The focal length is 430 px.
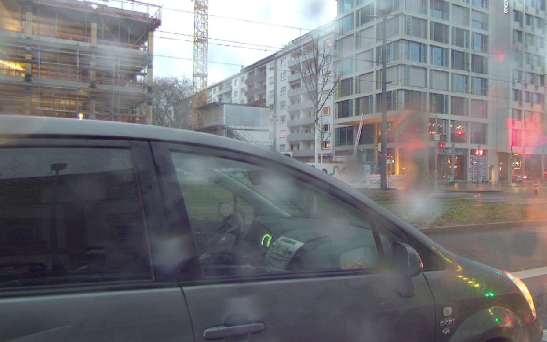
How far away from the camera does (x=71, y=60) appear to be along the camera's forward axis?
46122 mm

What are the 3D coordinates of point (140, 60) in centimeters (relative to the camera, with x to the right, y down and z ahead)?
(-1414, -1134, 4627)

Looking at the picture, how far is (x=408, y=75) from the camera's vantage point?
55241 mm

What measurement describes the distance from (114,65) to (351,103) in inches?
1344

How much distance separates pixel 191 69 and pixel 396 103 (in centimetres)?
3131

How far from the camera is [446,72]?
58.5m

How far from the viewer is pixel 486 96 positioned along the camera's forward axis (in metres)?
63.0

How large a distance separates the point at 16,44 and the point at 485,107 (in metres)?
59.5

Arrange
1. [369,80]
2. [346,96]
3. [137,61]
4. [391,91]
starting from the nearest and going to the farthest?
[137,61] → [391,91] → [369,80] → [346,96]

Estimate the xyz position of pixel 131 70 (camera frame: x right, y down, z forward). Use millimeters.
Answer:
(-13856, -9425, 42528)

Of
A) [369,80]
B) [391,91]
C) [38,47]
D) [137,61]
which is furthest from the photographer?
[369,80]

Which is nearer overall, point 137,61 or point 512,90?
point 137,61

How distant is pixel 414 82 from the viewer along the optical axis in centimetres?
5595

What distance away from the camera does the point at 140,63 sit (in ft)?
156

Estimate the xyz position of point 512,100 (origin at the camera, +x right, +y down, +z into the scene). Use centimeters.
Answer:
(3512, -991, 6254)

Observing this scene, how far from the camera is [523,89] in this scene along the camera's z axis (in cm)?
6483

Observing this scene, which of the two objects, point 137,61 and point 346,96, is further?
point 346,96

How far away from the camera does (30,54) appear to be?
146 feet

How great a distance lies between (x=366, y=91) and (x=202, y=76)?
82.4 feet

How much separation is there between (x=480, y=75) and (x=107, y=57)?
167 ft

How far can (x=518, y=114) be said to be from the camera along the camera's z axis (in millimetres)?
63446

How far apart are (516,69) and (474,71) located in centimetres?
787

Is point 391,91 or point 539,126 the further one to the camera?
point 539,126
